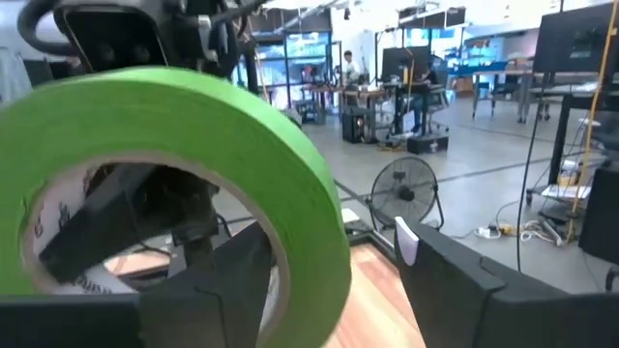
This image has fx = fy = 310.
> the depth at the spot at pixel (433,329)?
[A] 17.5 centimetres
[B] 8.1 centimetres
B
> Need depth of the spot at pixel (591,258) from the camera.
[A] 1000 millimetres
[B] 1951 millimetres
B
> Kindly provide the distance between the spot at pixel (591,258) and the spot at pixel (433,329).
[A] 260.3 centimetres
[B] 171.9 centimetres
A
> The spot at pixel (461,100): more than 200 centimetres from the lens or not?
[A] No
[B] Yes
B
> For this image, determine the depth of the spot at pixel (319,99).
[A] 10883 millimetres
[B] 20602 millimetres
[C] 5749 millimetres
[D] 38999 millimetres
C
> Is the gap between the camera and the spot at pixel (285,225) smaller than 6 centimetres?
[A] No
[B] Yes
A
